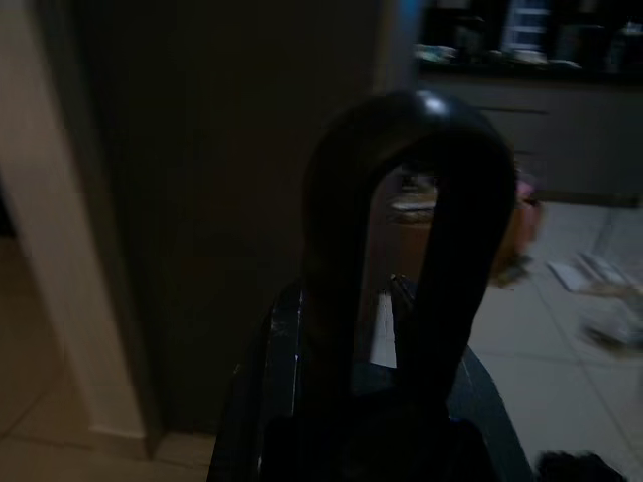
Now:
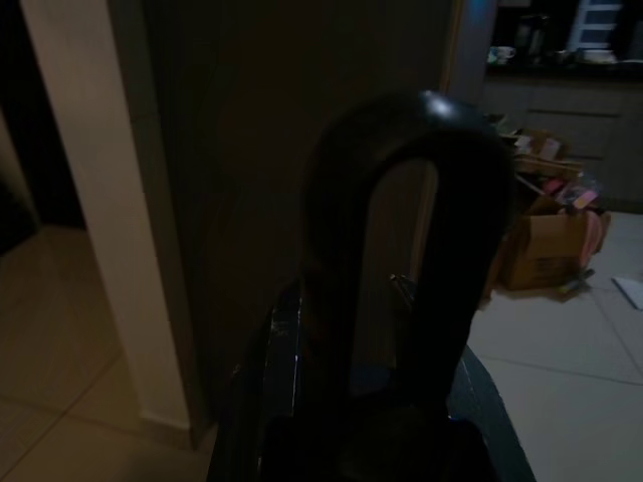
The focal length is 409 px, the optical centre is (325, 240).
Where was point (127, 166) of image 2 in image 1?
[63, 173]
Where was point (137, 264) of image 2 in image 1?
[79, 274]
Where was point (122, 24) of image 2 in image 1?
[48, 26]
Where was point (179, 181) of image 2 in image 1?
[120, 187]
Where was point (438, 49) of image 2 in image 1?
[371, 56]
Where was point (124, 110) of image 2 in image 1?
[56, 116]
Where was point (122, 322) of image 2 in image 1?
[65, 335]
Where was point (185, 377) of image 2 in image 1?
[137, 385]
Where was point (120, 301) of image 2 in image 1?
[62, 313]
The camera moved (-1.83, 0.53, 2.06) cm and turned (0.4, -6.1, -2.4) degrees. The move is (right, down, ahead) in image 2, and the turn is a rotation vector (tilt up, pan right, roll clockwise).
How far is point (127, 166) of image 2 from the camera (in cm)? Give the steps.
Match in image 1: (63, 173)
Lens distortion: small
With the camera's turn undone = (63, 173) rotated by (-0.4, 6.1, 2.4) degrees = (124, 170)
Shift in y = 170 − 166 = 4 px, too small to triangulate
Depth ≈ 73.9 cm
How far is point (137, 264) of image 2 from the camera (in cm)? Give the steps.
Match in image 1: (79, 274)
Lens distortion: small
With the camera's turn undone = (79, 274) rotated by (-0.4, 6.1, 2.4) degrees = (134, 266)
Shift in x = 134 − 137 = -3 px, too small to triangulate
Depth ≈ 84.1 cm
